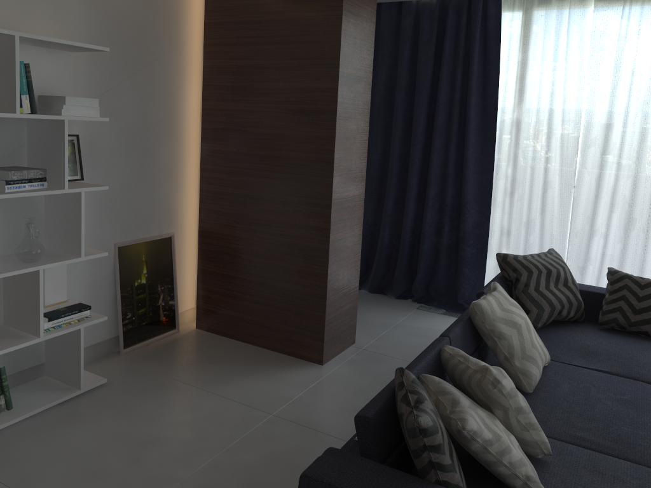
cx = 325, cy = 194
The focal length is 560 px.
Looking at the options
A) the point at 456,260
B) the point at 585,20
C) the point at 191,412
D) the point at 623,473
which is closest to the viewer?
the point at 623,473

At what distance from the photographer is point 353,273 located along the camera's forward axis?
374 centimetres

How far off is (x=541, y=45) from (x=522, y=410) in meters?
3.15

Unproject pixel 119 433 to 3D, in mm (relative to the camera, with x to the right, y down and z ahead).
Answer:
(-967, 1122, 2633)

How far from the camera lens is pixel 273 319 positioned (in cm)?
365

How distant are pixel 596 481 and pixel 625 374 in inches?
43.2

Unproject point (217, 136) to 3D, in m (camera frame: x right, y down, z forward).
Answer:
(-0.73, -0.39, 3.76)

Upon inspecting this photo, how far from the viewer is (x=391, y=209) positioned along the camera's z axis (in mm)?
4914

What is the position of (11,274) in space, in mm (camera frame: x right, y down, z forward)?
(-1431, 369, 2557)

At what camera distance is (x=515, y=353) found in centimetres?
258

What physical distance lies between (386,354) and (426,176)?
5.57ft

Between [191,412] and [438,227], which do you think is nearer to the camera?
[191,412]

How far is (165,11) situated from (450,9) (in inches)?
88.7

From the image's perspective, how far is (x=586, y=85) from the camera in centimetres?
418

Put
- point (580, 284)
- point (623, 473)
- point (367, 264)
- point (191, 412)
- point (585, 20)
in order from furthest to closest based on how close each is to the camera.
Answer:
point (367, 264) > point (585, 20) > point (580, 284) > point (191, 412) > point (623, 473)

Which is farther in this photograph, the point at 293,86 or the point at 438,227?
the point at 438,227

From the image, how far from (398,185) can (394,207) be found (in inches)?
7.8

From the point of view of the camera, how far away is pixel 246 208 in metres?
3.69

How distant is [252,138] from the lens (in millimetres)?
3620

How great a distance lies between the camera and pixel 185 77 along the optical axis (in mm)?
3817

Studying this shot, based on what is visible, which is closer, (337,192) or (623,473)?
(623,473)

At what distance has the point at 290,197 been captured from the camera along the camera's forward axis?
3.51m

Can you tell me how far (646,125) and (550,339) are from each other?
180 centimetres
